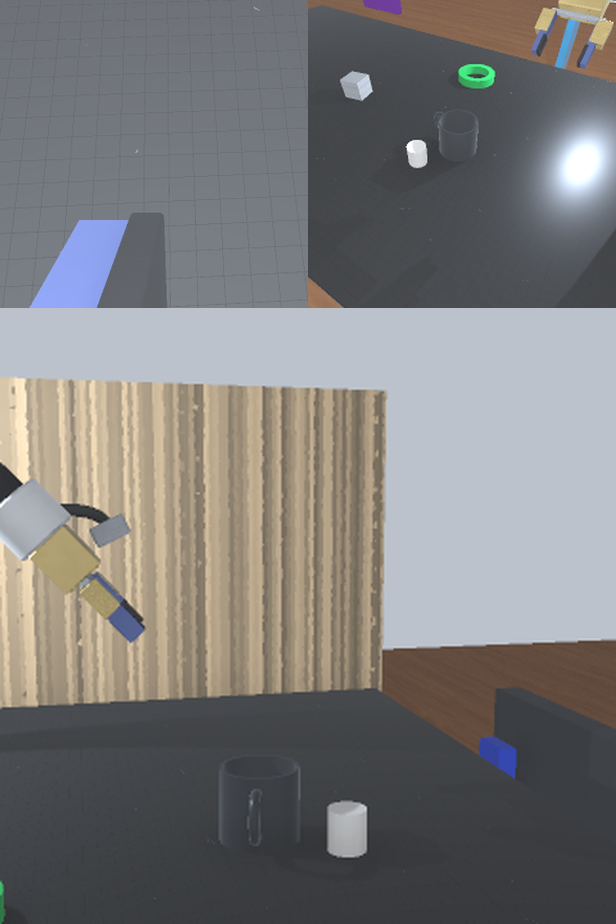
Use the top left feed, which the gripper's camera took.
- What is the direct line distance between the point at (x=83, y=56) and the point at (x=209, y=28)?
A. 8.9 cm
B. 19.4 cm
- A
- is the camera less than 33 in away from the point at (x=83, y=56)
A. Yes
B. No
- A
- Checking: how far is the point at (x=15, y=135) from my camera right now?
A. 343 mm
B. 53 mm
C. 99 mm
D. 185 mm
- A
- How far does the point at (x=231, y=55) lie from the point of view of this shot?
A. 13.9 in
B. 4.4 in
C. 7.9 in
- A
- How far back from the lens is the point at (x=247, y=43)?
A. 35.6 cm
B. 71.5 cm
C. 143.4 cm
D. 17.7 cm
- A
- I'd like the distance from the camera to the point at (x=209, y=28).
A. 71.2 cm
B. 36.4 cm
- B
